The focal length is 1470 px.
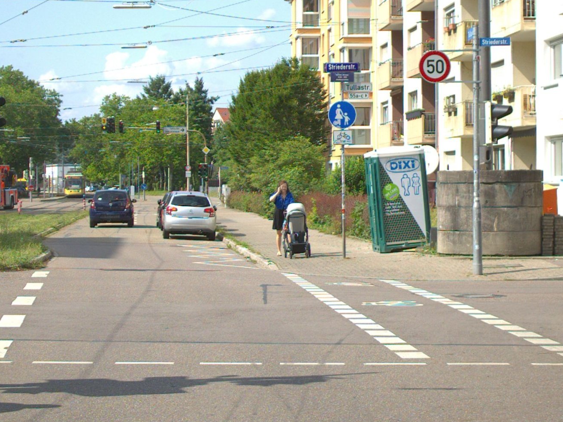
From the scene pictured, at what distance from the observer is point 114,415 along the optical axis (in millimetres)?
9538

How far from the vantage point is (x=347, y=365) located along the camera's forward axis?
489 inches

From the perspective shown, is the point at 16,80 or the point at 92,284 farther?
the point at 16,80

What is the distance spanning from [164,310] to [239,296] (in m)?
2.93

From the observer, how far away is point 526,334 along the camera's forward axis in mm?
15258

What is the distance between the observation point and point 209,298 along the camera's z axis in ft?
66.8

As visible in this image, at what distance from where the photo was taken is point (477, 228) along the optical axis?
2988cm

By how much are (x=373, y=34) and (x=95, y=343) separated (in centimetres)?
6231

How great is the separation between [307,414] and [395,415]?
0.59 metres

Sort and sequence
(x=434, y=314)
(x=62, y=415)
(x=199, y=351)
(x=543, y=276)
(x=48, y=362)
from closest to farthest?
(x=62, y=415) → (x=48, y=362) → (x=199, y=351) → (x=434, y=314) → (x=543, y=276)

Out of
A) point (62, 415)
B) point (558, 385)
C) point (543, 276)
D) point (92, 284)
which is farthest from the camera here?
point (543, 276)

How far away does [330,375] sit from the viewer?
38.8ft

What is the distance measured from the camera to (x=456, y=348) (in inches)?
549

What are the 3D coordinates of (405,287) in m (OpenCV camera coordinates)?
(1.97, 1.21, 23.51)

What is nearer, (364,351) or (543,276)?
(364,351)

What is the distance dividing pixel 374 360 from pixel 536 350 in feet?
5.94

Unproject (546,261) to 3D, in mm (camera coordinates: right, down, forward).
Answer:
(5112, 971, 28500)

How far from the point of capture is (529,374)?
11.9 meters

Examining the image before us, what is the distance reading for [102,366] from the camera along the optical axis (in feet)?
40.3

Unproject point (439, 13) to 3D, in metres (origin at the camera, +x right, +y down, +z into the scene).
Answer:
(6.64, -8.23, 61.86)

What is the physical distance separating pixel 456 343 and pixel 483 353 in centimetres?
89

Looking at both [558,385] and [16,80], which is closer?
[558,385]

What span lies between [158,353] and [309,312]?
4.83 m
